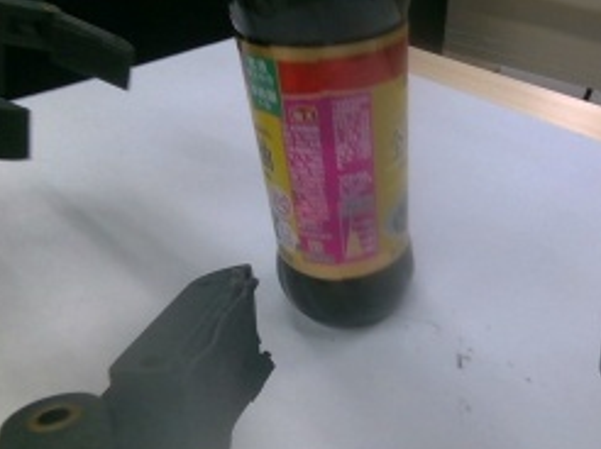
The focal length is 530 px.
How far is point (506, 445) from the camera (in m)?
0.20
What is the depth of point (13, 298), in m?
0.28
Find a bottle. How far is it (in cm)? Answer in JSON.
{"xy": [338, 172], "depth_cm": 19.7}
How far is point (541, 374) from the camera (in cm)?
23.0
